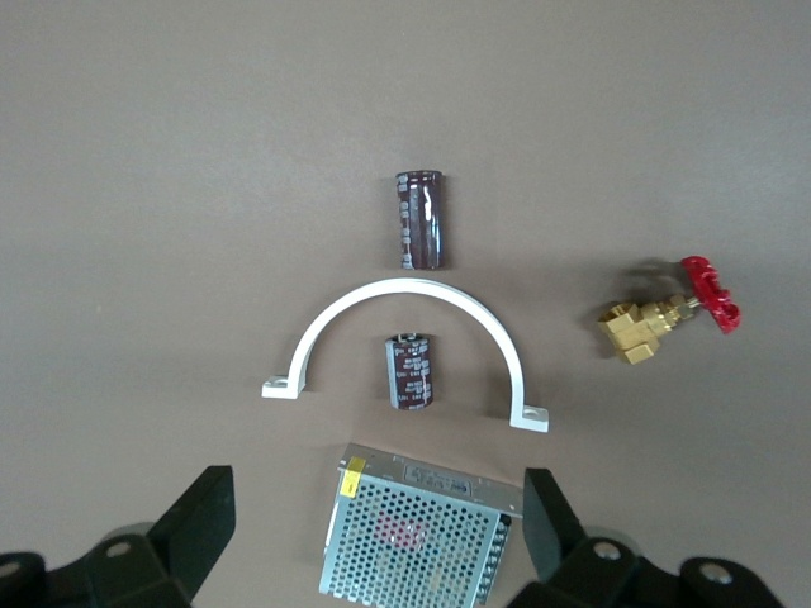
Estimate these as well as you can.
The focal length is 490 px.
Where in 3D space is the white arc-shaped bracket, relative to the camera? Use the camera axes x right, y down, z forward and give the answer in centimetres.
(-8.8, 5.4, 34.2)
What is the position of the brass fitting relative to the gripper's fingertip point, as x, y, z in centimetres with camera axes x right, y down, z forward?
(15.5, -5.0, 14.8)
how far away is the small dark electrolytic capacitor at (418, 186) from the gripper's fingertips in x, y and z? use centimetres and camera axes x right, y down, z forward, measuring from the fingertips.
(1.6, -13.8, 14.0)
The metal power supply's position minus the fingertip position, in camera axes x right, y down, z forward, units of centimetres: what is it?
(1.7, 9.2, 17.5)
